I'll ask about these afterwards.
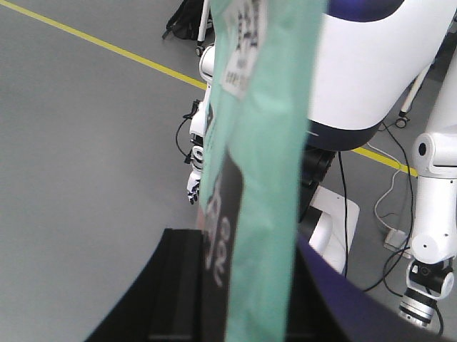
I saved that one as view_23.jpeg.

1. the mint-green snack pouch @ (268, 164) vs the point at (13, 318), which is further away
The point at (13, 318)
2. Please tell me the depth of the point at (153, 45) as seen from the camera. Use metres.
2.5 metres
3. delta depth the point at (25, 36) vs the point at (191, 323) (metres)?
2.3 metres
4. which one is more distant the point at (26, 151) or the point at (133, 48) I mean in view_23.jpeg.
The point at (133, 48)
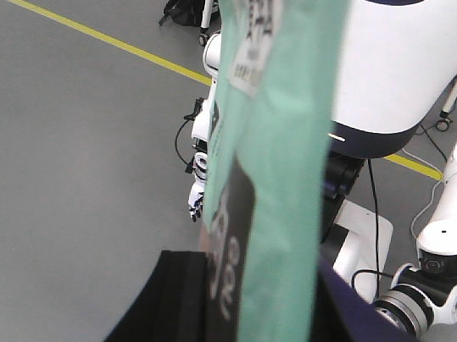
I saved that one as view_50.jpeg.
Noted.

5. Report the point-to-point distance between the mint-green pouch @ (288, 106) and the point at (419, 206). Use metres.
1.7 metres
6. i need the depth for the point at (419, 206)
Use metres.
1.6 metres
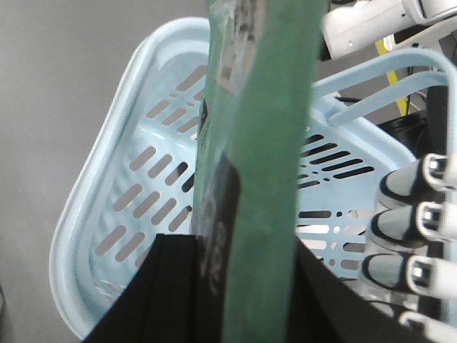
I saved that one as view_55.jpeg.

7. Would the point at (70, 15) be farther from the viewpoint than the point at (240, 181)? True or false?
True
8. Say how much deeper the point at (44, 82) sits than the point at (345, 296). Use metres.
0.9 metres
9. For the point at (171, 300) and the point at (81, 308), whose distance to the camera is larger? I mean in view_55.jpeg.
The point at (81, 308)
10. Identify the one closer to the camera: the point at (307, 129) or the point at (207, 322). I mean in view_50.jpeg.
The point at (307, 129)
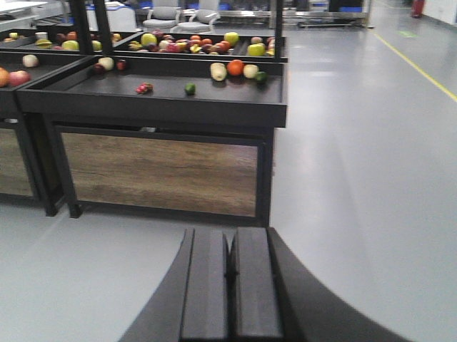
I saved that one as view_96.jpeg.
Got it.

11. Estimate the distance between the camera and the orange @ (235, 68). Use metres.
1.9 metres
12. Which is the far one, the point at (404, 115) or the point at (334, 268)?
The point at (404, 115)
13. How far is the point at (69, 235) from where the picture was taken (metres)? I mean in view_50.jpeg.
1.4 metres
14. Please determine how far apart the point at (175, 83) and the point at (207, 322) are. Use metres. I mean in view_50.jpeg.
2.1 metres
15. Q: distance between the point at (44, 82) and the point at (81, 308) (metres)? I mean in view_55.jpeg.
0.9 metres
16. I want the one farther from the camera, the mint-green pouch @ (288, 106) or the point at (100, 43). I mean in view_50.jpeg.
The point at (100, 43)
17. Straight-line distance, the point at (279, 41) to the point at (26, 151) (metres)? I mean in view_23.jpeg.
1.8 metres
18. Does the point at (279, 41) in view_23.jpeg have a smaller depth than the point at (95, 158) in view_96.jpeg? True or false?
True
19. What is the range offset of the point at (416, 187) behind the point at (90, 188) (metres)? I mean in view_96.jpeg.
0.4 metres
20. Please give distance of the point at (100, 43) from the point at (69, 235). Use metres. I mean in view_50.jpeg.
1.3 metres
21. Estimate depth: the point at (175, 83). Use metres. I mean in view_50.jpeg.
2.1 metres
